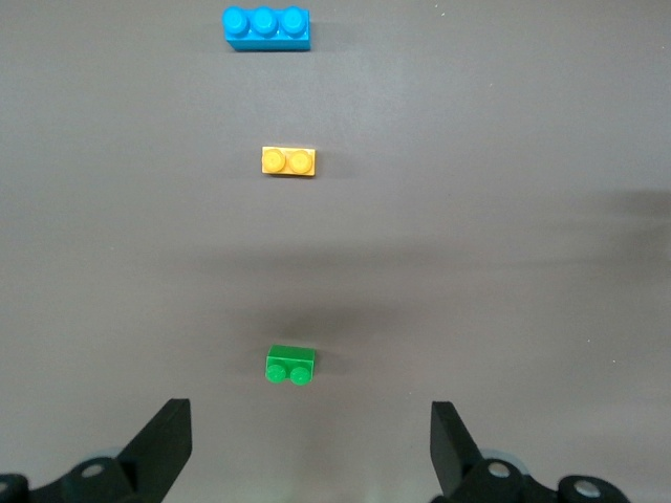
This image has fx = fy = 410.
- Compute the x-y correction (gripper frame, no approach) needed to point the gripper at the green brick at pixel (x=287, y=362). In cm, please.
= left: 5.8; down: 11.1
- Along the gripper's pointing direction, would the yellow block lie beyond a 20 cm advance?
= yes
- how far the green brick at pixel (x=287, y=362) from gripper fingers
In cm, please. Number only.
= 38.7
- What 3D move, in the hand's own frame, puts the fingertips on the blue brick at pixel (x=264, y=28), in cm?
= left: 7.1; up: 28.5; forward: 30.2
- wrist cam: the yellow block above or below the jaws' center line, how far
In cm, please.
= up: 14.7
